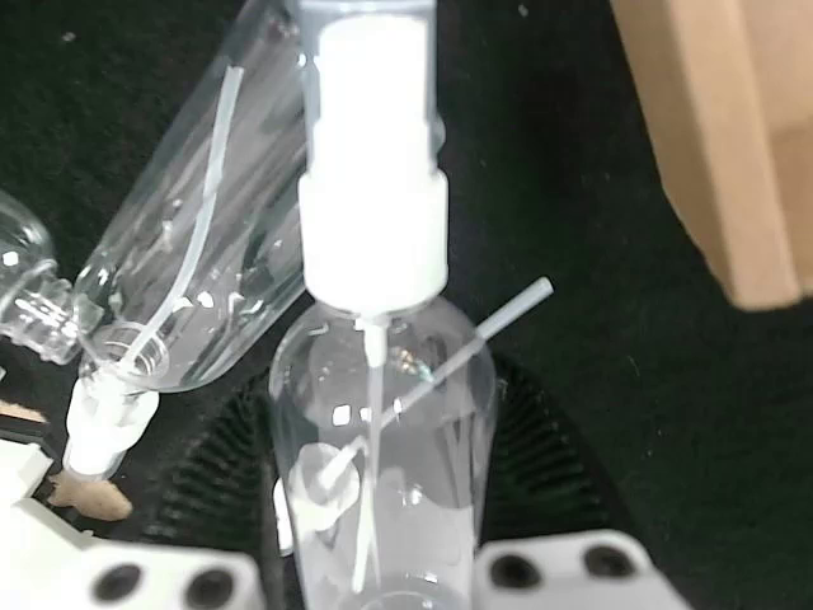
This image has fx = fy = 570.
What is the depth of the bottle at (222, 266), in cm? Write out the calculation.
True span ≈ 4.8 cm
Edges: (123, 205), (287, 306)
Apparent span = √((287 - 123)² + (306 - 205)²) = 193 px
Distance = focal length × true span / apparent span = 570 × 4.8 / 193 = 14.2 cm
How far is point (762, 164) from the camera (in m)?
0.077
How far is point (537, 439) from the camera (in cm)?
10.0
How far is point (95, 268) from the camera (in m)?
0.156
